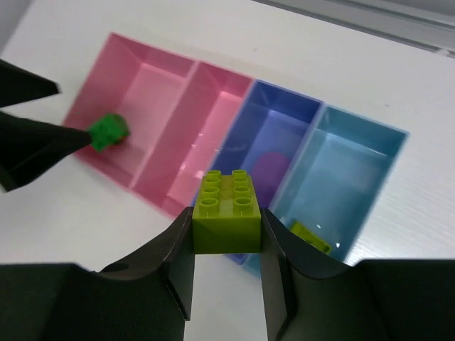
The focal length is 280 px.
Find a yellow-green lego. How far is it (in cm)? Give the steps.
Location: (226, 213)
Opposite edges: (193, 212), (260, 211)
Apparent size = √((260 - 193)² + (212 - 211)²) = 67 px
True size ≈ 3.1 cm
Distance = focal length × true size / apparent size = 280 × 3.1 / 67 = 13.0 cm
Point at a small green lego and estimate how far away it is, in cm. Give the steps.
Location: (109, 131)
Opposite edges: (101, 118), (114, 144)
Apparent size = √((114 - 101)² + (144 - 118)²) = 29 px
True size ≈ 4.2 cm
Distance = focal length × true size / apparent size = 280 × 4.2 / 29 = 40.6 cm
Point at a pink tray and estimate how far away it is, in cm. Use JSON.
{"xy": [179, 103], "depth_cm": 31.0}
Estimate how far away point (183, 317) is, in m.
0.10
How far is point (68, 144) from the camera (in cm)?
26.5
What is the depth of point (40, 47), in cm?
52.5
